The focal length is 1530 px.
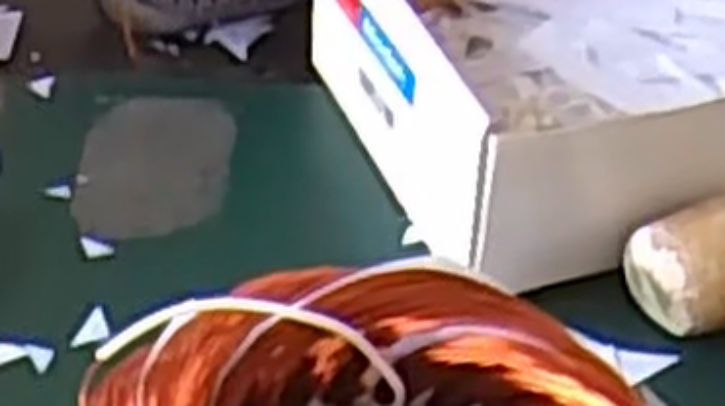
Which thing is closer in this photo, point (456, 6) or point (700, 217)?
point (700, 217)

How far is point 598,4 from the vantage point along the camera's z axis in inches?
25.94

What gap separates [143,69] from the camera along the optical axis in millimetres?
666

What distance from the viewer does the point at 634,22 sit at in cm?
64.8

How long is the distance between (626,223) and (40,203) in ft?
0.735

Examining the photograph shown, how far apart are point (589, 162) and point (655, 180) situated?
26mm

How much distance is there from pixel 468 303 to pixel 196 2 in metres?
0.374

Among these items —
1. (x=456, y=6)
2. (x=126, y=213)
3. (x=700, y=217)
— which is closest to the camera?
(x=700, y=217)

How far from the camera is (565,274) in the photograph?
1.855 feet

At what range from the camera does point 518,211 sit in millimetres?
562

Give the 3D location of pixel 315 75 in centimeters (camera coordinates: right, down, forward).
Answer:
(-2.0, -5.6, 66.8)

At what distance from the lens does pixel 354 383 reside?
1.207 ft

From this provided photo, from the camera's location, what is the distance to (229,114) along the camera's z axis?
64.5 centimetres

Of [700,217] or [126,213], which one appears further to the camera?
[126,213]

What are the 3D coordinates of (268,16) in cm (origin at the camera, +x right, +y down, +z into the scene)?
(-4.3, -8.5, 70.0)

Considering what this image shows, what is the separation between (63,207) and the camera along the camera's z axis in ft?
1.969

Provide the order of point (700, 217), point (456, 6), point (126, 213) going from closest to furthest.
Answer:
point (700, 217), point (126, 213), point (456, 6)

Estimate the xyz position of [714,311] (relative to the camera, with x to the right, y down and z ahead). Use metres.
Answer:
(0.123, 0.038, 0.533)

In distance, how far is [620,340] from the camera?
555 mm

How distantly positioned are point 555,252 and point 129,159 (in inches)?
6.96

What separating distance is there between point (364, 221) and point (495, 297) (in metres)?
0.249

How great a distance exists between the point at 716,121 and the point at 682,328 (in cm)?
7.9
